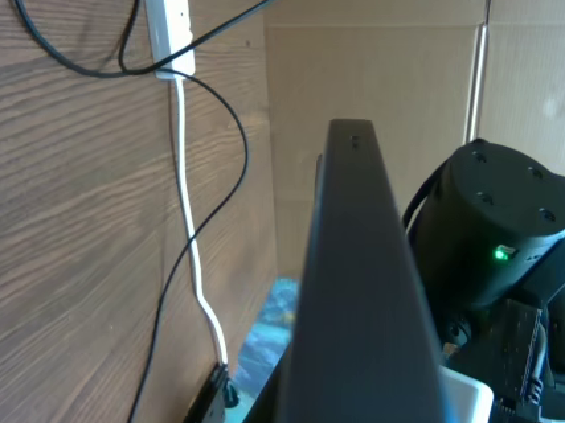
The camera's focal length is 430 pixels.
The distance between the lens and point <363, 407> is 46 millimetres.
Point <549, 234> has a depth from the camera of 157 millimetres.
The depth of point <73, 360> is 400 millimetres.
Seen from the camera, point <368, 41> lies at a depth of 862 millimetres.
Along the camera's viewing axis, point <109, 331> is 448 millimetres out.
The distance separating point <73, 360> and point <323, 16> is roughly 755 millimetres.
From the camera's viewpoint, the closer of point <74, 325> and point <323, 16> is point <74, 325>.
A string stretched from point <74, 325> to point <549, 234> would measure 387 millimetres.
